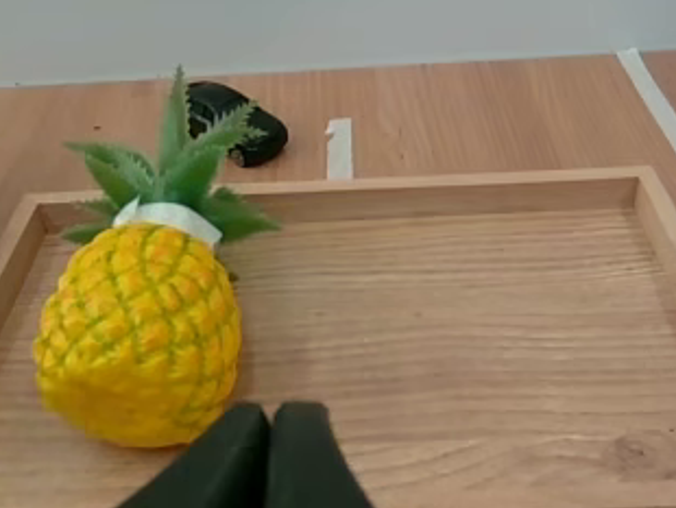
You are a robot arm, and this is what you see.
farthest of the tray at (539, 336) and the pineapple at (140, 330):
the tray
pixel (341, 116) vs pixel (64, 437) nearer:
pixel (64, 437)
camera proximity pixel (602, 46) vs pixel (598, 400):
pixel (598, 400)
lens-to-pixel (616, 79) distance:
44.9 centimeters
lens-to-pixel (227, 214) distance:
29.4 centimeters
pixel (432, 356) range from camera:
28.8 centimeters
